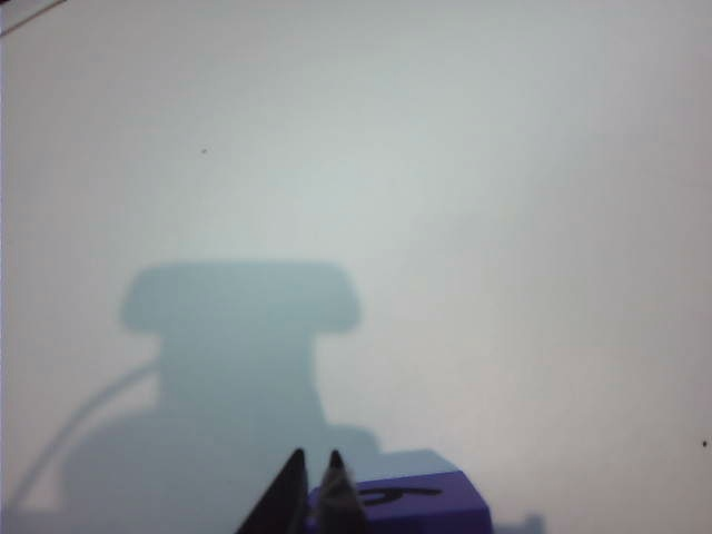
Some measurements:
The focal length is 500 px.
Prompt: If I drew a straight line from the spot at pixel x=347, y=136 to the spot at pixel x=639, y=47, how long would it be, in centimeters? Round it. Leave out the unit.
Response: 12

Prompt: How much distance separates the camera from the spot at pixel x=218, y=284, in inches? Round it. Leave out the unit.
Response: 7

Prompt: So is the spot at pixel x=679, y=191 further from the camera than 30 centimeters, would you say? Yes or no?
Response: no

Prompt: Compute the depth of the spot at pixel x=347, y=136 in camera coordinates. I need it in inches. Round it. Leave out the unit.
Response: 8

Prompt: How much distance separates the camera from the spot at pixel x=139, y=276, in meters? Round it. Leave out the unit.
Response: 0.19

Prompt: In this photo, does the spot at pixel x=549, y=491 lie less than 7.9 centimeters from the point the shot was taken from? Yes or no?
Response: no

